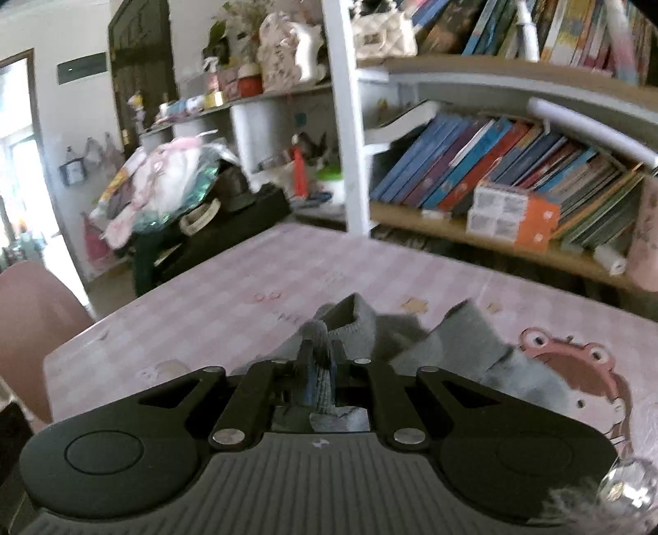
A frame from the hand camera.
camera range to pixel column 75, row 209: 181.0 centimetres
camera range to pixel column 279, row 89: 55.5 centimetres
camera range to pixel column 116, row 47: 147.9 centimetres
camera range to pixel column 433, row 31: 37.0 centimetres
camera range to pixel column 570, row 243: 38.0 centimetres
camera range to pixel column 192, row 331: 38.3 centimetres
